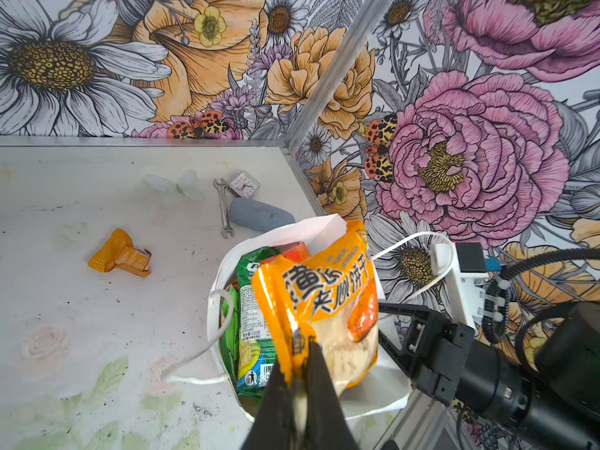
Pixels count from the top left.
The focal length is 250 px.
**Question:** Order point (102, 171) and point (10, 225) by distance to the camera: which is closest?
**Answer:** That's point (10, 225).

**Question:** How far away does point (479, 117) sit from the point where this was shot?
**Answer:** It's 48.1 centimetres away.

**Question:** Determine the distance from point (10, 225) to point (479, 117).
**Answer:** Approximately 80.4 centimetres.

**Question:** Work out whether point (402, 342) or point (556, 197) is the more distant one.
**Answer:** The more distant is point (556, 197).

